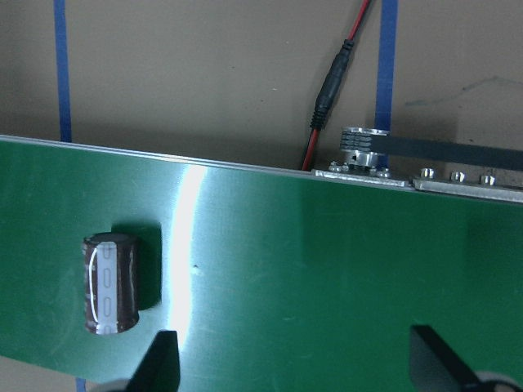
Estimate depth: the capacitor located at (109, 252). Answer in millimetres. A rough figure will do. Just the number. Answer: 211
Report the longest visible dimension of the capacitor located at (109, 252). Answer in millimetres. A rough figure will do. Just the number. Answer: 58
